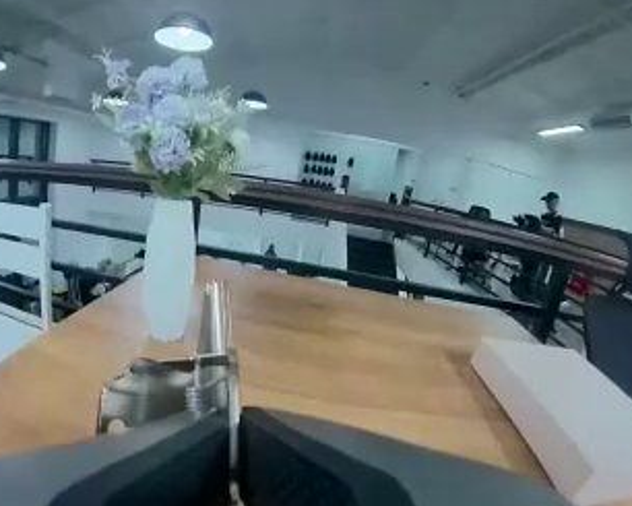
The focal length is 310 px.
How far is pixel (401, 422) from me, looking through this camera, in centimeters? 37.4
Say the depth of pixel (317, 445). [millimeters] 80
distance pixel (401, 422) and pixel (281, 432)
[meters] 0.348
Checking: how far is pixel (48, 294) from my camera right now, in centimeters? 75.3
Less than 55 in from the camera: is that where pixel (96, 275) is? Yep
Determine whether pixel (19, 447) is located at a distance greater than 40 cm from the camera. Nope
